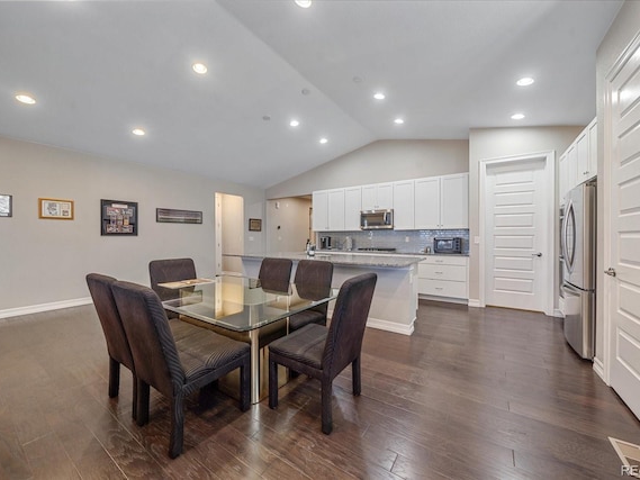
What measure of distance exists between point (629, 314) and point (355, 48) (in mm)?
3104

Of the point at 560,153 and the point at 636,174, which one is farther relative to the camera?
the point at 560,153

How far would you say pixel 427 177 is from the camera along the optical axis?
503 cm

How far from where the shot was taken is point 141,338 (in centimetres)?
142

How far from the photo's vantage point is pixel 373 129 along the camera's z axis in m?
4.98

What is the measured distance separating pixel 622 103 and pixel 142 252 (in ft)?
22.0

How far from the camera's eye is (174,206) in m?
5.81

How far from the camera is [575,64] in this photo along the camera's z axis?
7.77ft

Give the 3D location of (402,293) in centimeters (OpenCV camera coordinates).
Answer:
(98, 63, 308)

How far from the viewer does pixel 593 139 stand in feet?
7.81

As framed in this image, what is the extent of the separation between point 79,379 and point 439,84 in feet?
14.8

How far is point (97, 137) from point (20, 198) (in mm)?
1326

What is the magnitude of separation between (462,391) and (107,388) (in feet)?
8.81

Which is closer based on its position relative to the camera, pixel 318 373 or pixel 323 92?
pixel 318 373

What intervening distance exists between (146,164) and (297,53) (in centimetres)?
398

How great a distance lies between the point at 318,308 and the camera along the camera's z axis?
8.36 ft

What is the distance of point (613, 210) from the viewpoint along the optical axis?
188 cm

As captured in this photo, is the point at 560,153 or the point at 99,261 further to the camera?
the point at 99,261

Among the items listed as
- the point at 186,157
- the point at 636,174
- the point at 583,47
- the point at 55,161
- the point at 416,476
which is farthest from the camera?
the point at 186,157

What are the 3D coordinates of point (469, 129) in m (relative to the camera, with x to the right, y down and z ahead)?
(2.45, -1.79, 4.19)

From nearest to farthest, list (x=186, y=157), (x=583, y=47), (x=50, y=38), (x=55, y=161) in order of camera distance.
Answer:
(x=583, y=47) < (x=50, y=38) < (x=55, y=161) < (x=186, y=157)

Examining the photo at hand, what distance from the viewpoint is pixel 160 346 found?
1.33 m

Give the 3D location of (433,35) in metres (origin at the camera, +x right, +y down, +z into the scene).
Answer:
(1.01, -1.80, 2.29)
